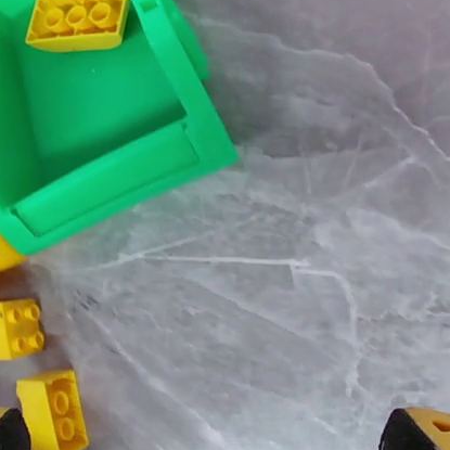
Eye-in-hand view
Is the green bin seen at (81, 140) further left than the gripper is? Yes.
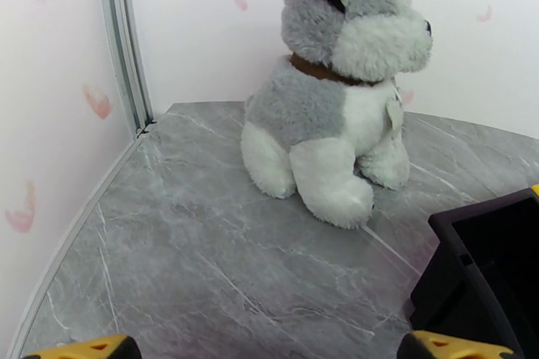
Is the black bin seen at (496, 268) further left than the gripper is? No.
